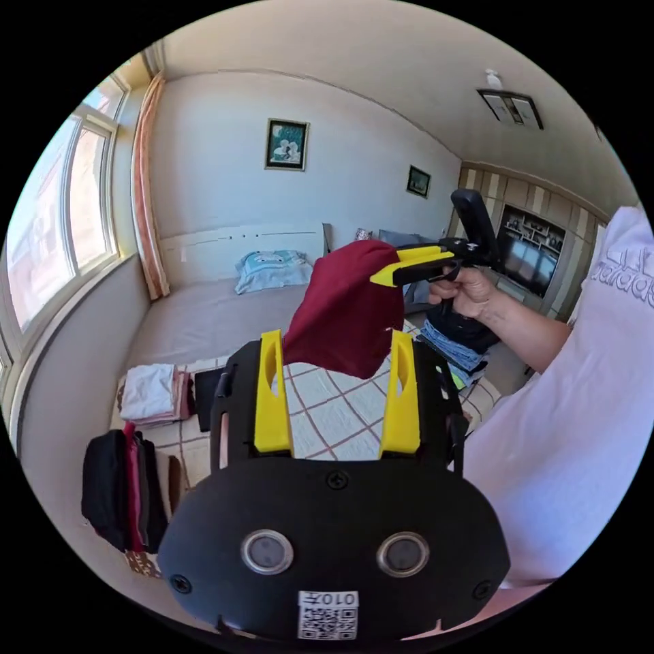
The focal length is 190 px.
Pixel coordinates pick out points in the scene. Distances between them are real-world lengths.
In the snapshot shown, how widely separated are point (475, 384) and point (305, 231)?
2.822 m

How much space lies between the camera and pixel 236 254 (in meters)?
2.307

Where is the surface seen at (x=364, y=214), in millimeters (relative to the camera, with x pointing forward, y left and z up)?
(2963, -599, 2071)

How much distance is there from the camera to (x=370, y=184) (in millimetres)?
2672

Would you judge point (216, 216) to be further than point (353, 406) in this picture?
Yes

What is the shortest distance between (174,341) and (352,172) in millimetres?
3334

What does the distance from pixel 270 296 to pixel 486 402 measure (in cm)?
216.9

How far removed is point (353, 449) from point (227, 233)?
2.738 m

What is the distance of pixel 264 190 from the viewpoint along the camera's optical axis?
6.854ft

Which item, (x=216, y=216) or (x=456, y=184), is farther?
(x=456, y=184)

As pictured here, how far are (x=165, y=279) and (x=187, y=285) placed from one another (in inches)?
15.09

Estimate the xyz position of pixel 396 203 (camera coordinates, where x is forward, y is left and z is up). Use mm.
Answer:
(3101, -1291, 2526)

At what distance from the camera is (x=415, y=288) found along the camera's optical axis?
2.730 m

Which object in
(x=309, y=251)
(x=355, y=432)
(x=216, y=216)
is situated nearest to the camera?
(x=355, y=432)

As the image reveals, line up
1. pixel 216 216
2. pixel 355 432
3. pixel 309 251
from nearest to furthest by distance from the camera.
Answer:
pixel 355 432 → pixel 216 216 → pixel 309 251

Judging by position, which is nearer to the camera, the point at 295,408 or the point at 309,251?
the point at 295,408

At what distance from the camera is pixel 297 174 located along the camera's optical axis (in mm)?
2140

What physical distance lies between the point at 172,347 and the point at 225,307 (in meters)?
0.681

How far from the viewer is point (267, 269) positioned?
2167mm

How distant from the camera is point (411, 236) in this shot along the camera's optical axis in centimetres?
351.8

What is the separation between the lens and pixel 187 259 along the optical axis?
200.9cm

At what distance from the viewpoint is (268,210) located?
226.9 centimetres

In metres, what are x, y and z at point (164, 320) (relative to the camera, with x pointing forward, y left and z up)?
(1.467, 1.638, 0.120)
